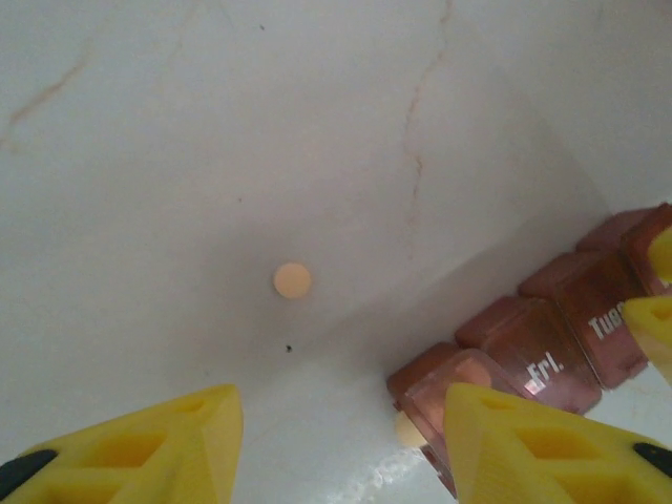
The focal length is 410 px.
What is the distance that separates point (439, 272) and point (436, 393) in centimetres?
4.2

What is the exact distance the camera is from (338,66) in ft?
0.441

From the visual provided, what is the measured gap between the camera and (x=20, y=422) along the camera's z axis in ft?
0.378

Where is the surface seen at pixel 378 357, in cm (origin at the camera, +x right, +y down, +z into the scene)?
(1.4, 3.5, 13.6)

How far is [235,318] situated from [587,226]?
130 mm

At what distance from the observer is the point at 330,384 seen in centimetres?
13.3

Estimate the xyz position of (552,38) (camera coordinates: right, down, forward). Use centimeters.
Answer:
(7.9, -7.8, 15.0)

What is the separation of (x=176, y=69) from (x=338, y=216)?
6.7 cm

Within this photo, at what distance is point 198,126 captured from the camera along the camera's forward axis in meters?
0.126

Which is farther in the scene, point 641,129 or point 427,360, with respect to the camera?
point 641,129

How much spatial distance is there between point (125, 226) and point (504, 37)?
143mm

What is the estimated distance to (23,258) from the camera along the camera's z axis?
116mm

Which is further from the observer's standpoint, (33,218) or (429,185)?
(429,185)

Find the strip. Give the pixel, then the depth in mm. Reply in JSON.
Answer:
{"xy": [546, 348], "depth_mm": 123}

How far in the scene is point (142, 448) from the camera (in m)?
0.069

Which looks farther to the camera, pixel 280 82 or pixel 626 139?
pixel 626 139

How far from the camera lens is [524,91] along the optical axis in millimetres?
148

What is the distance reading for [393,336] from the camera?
0.450 feet
